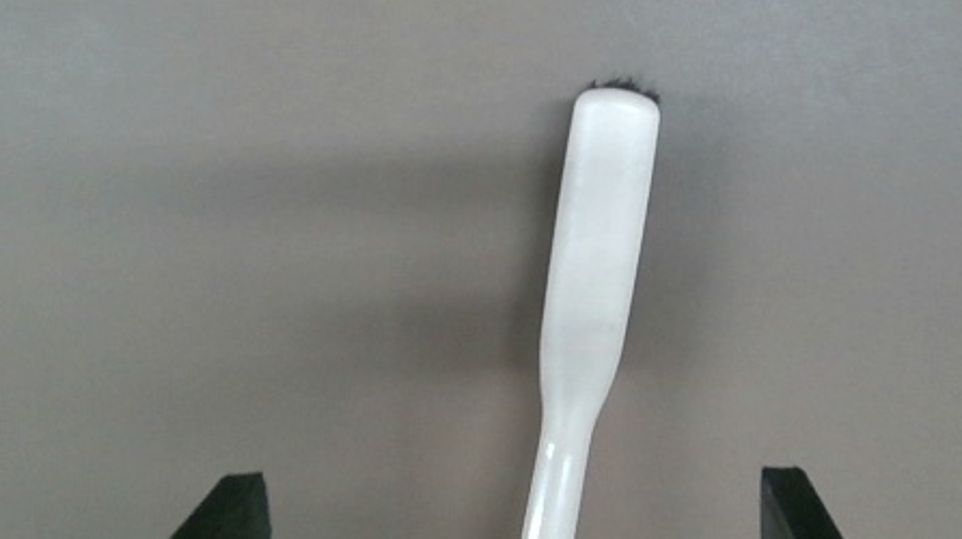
I need to move sideways to line up with the brush handle seen at (561, 451), and the move is 9 millimetres right.
Looking down the gripper's axis, the fingertips are behind the brush handle seen at (561, 451) by 200 millimetres.
